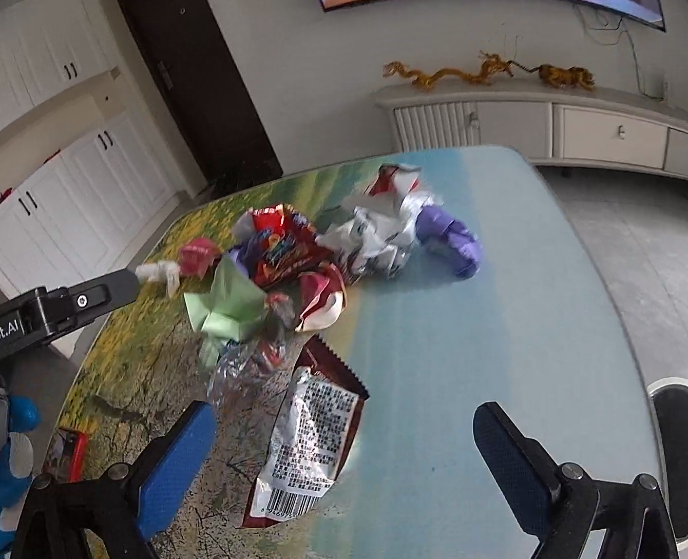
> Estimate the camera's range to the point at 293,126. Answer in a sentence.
It's roughly 137.0 cm from the lens.
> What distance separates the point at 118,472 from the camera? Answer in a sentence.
The camera is 5.5 cm from the point at 118,472.
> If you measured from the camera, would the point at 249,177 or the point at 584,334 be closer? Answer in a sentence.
The point at 584,334 is the nearer one.
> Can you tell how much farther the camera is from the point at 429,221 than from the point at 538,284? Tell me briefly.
3.2 cm behind.
